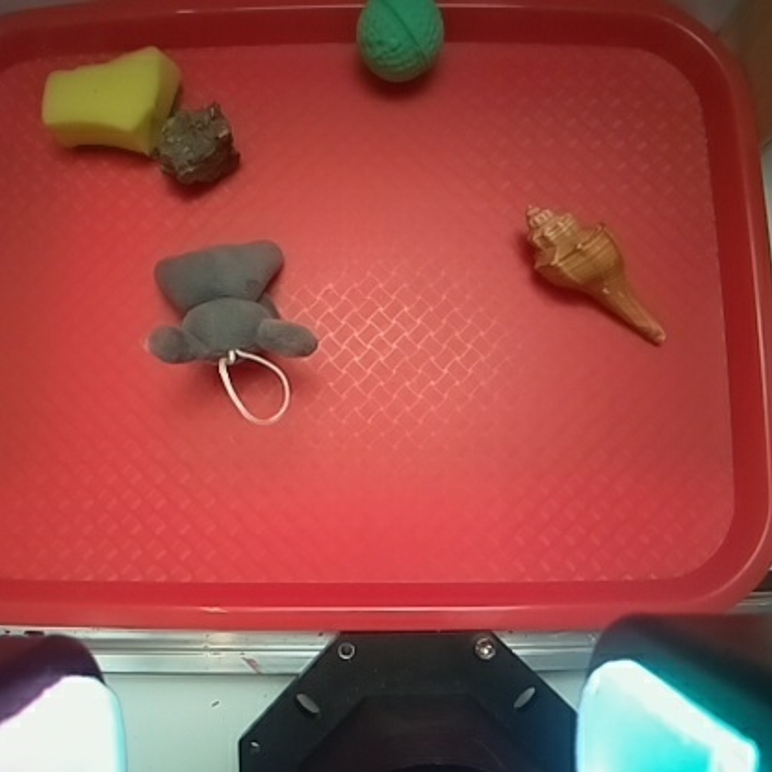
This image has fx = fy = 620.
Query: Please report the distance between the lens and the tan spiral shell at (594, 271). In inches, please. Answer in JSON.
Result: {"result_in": 11.2}
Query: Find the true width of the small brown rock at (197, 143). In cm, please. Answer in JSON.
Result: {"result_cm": 4.1}
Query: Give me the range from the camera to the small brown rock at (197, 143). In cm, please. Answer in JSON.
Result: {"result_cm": 29.1}
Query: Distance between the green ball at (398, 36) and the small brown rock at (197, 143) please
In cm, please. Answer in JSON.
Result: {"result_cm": 11.0}
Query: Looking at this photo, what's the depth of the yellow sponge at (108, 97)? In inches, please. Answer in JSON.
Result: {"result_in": 11.5}
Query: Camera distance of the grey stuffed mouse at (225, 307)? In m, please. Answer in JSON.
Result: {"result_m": 0.272}
